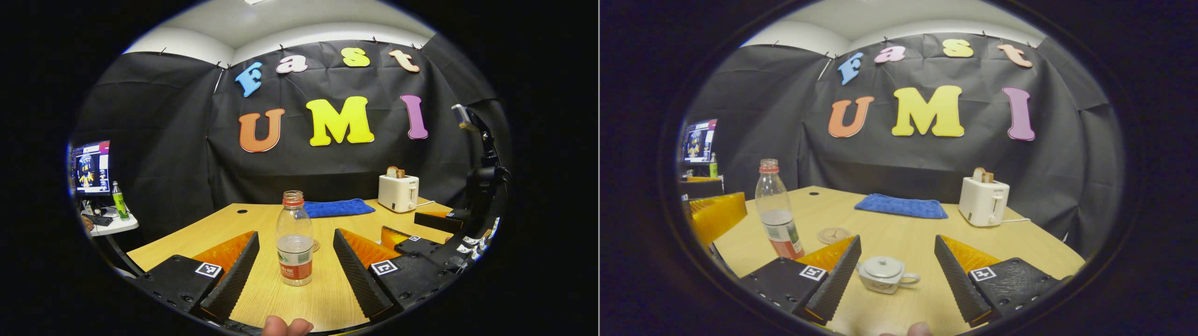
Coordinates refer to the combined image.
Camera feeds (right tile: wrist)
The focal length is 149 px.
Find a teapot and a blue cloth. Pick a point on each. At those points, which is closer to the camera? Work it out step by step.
Teapot: pixel (883, 274), depth: about 15.8 cm
Blue cloth: pixel (901, 206), depth: about 58.7 cm
Comparison: 15.8 < 58.7
Closer to the camera: teapot
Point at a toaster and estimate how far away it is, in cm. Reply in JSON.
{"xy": [983, 201], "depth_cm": 41.3}
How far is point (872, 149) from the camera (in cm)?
78.1
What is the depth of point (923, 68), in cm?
66.5
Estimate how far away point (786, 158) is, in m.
0.850
